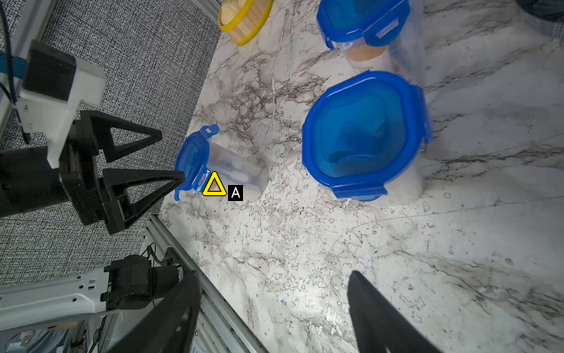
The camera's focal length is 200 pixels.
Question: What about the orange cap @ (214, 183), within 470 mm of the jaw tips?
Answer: yes

